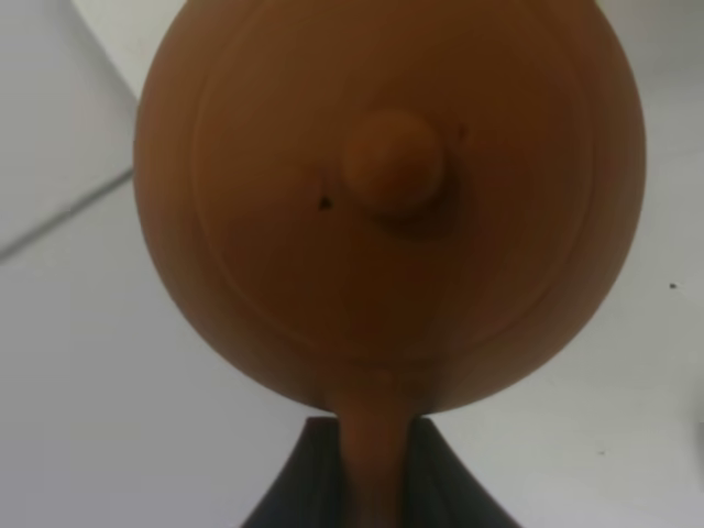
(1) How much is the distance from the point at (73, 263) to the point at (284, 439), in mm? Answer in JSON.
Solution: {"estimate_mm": 163}
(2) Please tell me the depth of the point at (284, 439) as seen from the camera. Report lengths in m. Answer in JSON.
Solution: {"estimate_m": 0.417}
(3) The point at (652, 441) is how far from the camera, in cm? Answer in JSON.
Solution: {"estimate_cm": 31.6}
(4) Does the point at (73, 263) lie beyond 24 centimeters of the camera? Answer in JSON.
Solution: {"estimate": true}
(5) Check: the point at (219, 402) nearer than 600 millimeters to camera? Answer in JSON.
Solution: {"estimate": true}
